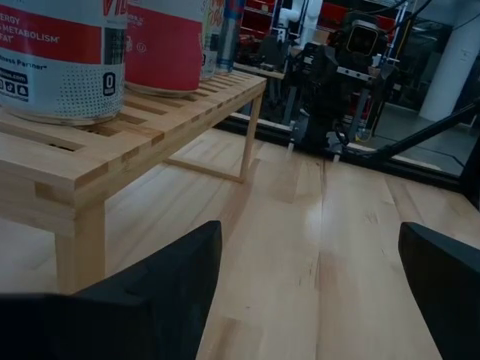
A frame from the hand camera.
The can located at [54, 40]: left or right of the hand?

left

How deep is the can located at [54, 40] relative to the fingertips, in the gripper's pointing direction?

2.1 in

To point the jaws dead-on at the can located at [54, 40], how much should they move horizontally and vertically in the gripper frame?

4.3 in left; 2.6 in up

